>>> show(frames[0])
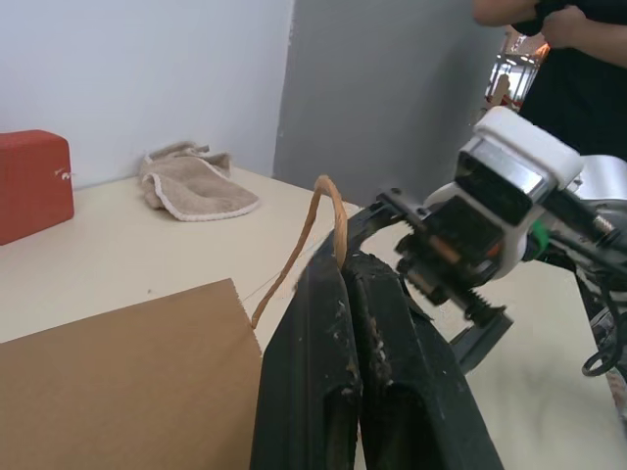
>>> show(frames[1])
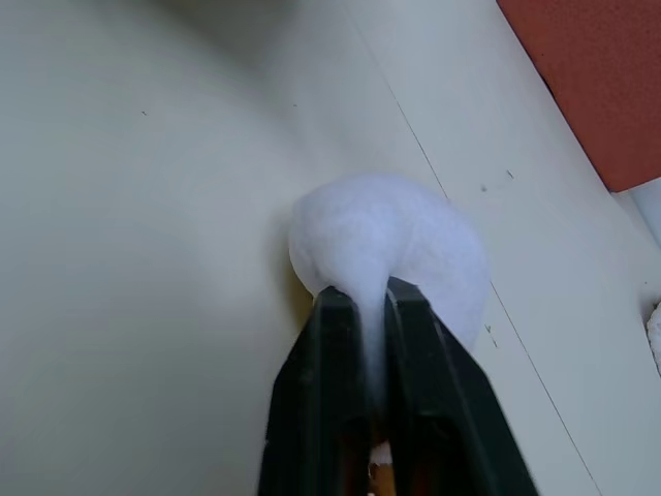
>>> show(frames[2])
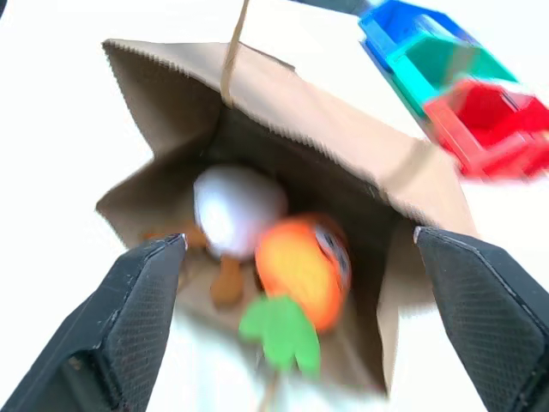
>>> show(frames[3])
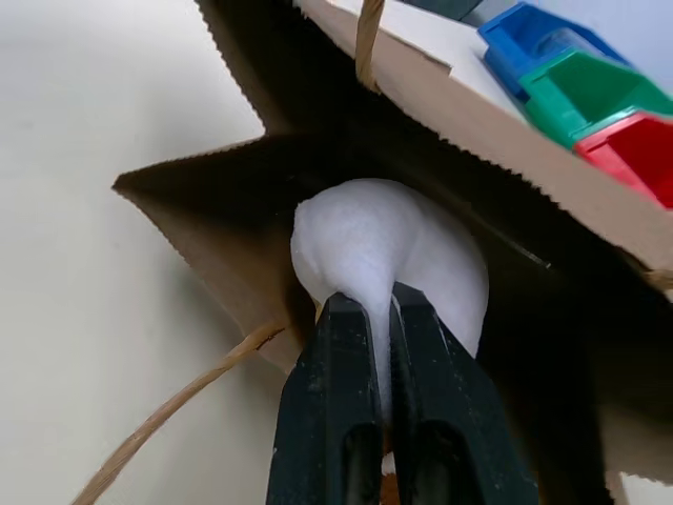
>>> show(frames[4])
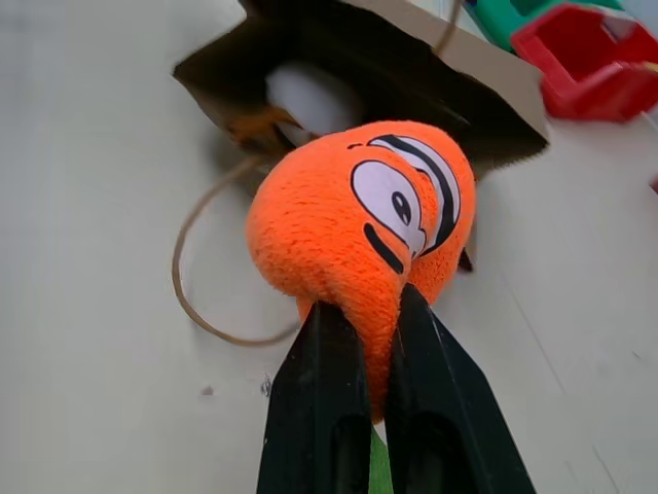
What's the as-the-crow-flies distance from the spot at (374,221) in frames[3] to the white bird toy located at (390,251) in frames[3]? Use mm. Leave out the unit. 10
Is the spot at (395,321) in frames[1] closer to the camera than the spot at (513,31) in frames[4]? yes
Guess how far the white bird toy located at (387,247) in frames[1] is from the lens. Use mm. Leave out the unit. 94
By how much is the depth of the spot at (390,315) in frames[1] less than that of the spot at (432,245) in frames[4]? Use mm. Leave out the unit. 32
